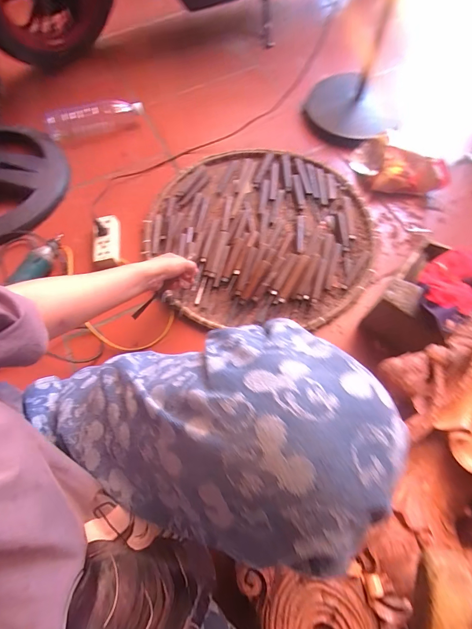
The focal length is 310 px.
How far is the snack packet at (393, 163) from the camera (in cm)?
77.0
